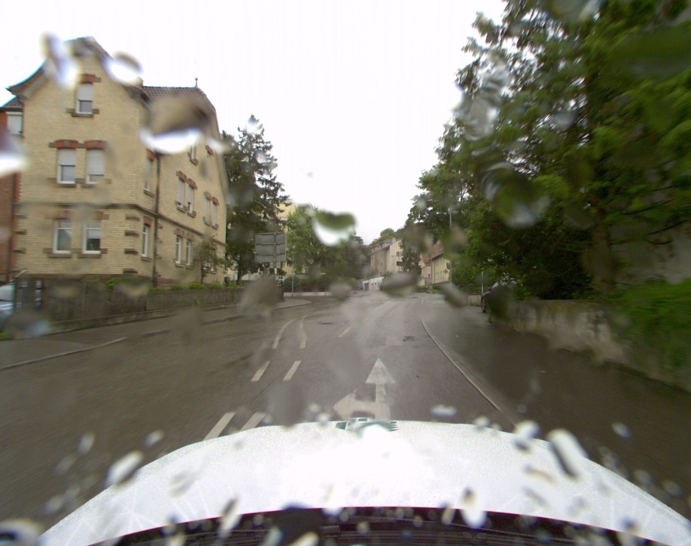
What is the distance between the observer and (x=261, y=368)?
6.78 meters

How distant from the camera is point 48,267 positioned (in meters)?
16.6

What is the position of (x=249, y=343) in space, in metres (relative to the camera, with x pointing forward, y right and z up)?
(9.65, -2.41, -1.78)

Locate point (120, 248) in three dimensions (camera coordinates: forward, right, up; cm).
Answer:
(1659, -962, 106)

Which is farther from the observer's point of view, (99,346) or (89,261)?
(89,261)

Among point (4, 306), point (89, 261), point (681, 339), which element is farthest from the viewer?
point (89, 261)

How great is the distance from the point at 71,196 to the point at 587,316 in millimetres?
19584

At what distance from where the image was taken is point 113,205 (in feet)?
54.6

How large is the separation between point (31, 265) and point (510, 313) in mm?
19142

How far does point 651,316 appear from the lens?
16.2 ft

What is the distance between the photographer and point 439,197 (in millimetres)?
9012

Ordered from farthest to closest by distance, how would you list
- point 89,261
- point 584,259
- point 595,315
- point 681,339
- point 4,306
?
1. point 89,261
2. point 4,306
3. point 584,259
4. point 595,315
5. point 681,339

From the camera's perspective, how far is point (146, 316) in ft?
48.2

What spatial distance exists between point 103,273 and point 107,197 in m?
3.26

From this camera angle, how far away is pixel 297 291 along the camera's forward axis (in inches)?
1770

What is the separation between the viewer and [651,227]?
23.9ft

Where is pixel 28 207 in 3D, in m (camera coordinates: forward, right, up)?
(16.72, -13.51, 2.74)

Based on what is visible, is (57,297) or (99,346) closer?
(99,346)

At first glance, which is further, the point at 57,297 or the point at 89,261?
the point at 89,261

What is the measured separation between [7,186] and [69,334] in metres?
10.3

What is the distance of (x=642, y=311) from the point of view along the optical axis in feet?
16.6

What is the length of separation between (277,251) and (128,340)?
56.8ft

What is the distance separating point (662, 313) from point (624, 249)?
7.85 feet
